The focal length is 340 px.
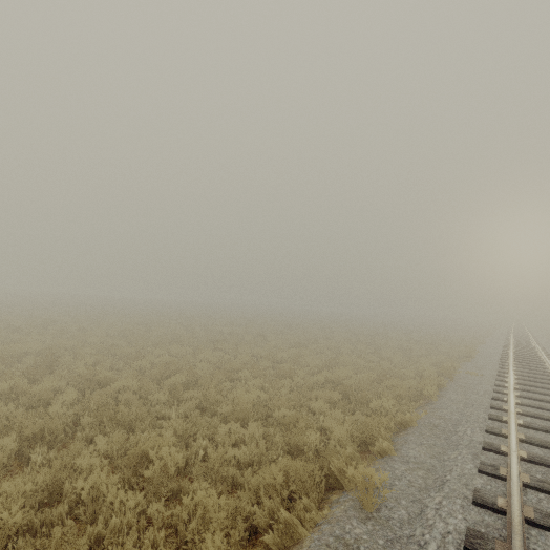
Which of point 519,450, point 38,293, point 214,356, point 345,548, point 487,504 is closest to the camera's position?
point 345,548

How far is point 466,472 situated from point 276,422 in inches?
159

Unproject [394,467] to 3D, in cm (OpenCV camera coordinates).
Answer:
(202, 331, 564)

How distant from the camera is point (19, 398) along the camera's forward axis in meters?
7.94

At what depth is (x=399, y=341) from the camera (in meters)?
23.5

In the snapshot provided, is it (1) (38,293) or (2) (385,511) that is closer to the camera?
(2) (385,511)

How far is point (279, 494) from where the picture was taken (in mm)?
4830

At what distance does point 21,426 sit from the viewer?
642 centimetres

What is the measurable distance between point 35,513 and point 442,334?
3316cm

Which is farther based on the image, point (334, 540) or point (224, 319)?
point (224, 319)

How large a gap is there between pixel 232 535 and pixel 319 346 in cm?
1531

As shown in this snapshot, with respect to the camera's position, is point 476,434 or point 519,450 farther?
point 476,434

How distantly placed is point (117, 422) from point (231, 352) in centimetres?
908

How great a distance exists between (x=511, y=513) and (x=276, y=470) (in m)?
3.04

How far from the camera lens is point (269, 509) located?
4.59 m

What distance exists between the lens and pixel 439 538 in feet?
12.5

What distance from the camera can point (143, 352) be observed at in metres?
14.7

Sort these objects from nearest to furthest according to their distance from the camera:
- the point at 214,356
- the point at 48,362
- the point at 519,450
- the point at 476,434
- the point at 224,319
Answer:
the point at 519,450
the point at 476,434
the point at 48,362
the point at 214,356
the point at 224,319

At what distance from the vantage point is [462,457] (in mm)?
5958

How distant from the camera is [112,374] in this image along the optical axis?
10.6 m

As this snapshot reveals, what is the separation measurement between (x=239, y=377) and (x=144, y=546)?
27.0 feet

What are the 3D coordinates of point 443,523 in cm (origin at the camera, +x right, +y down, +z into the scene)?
(208, 309, 408)

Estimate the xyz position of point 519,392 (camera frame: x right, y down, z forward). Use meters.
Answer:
(8.01, 3.92, 10.97)
